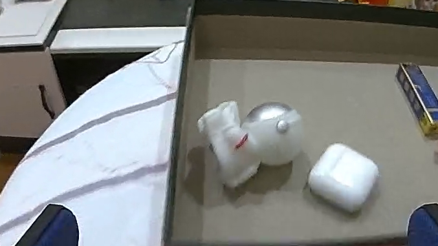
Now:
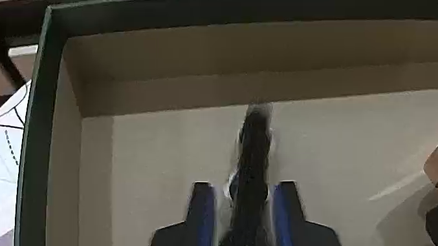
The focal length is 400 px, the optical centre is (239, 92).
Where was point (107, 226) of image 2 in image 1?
[206, 102]
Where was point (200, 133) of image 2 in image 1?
[254, 72]
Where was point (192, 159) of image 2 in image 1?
[249, 88]
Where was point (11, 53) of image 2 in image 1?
hidden
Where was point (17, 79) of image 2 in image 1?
hidden
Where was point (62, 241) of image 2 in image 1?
[189, 91]
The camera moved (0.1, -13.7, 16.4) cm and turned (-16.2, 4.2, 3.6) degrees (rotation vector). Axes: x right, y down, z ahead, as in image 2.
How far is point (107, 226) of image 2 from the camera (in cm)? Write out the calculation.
In image 1: (206, 102)
Lens distortion: too large to triangulate
Depth ≈ 15.3 cm
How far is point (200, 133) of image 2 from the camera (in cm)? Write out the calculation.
In image 1: (254, 72)
Lens distortion: small
Corrected for the turn = (254, 72) rotated by (16.2, -4.2, -3.6) degrees = (219, -46)
Disparity in y = -46 − 133 = -179 px
Pixels from centre = -46 − 92 = -138 px
Depth = (focal length × move down − pixels from centre × move ahead) ÷ disparity = (400 × (-13.7) − (-138) × 16.4) ÷ (-179) = (-5480 − (-2263.2)) ÷ (-179) = -3216.8 ÷ (-179) = 18.0 cm
